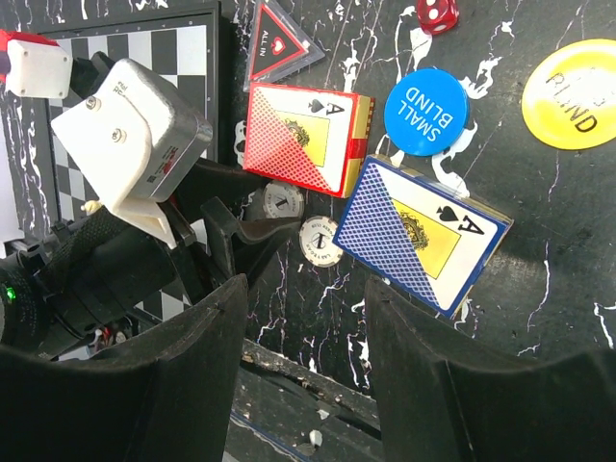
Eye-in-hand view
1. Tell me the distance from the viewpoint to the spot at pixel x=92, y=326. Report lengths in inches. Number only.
7.8
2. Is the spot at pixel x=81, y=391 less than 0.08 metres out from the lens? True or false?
True.
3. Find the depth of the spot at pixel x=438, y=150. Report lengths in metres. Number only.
0.223
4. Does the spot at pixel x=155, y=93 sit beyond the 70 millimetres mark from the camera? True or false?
True.
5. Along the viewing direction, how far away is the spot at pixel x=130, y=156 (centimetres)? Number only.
13.4
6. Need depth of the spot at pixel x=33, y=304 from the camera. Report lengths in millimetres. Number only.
172
